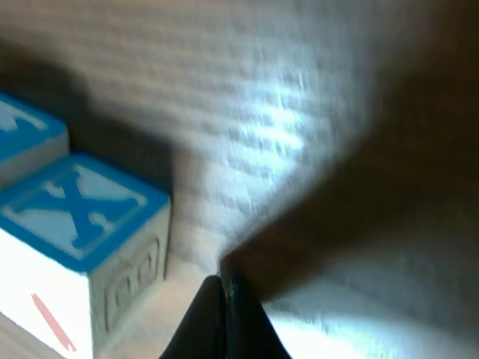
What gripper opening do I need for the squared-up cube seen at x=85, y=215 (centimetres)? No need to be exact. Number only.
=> 4
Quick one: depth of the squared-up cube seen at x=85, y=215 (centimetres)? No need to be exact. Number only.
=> 8
